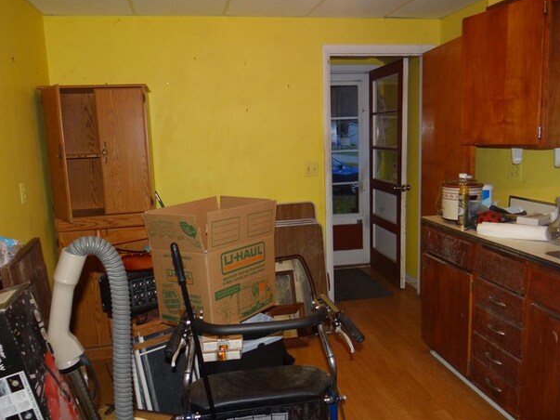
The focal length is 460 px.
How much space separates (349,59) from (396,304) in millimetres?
2427

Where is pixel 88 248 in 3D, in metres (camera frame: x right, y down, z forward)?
(-0.56, 0.11, 1.36)

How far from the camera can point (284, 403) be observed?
1.58 meters

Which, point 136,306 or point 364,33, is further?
point 364,33

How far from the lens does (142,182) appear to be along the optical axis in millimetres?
3094

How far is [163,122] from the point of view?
3392 millimetres

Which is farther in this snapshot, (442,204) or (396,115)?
(396,115)

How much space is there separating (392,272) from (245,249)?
273cm

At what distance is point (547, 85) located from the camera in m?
2.16

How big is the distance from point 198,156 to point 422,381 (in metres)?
2.17

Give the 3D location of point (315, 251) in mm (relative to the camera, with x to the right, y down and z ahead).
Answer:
(272, 319, 3560)

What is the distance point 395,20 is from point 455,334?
2.41 meters

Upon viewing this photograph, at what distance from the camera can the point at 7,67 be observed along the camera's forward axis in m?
2.49

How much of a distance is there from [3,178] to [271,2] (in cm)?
194

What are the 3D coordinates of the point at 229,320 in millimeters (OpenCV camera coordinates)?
(-222, 487, 2045)

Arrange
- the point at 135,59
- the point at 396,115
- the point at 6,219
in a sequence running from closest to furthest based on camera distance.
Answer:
1. the point at 6,219
2. the point at 135,59
3. the point at 396,115

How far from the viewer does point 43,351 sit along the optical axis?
1468 mm

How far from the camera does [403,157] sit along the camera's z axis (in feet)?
13.3

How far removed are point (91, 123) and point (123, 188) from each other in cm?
56

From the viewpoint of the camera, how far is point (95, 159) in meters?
3.26

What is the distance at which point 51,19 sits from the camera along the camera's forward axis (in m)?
3.18

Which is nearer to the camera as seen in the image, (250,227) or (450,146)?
(250,227)

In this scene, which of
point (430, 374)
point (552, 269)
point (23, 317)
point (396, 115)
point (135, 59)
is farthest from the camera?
point (396, 115)
